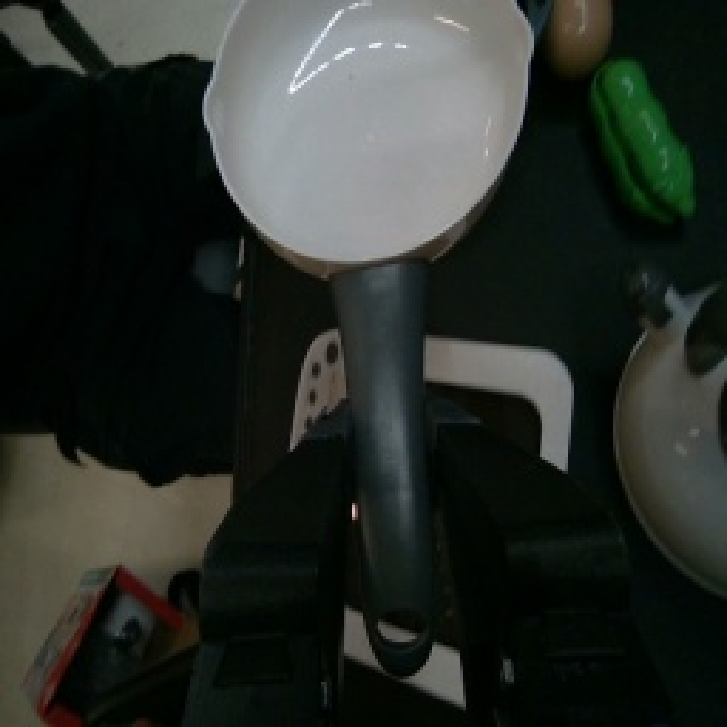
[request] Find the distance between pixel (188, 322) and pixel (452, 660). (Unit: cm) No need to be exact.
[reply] 51
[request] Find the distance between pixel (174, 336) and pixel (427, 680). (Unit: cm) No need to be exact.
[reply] 51
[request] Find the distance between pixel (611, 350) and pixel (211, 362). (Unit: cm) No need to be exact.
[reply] 51
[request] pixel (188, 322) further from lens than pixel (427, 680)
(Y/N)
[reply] Y
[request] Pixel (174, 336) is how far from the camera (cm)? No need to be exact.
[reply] 63
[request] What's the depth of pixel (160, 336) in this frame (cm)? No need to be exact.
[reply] 63
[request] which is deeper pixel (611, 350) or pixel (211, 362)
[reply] pixel (211, 362)
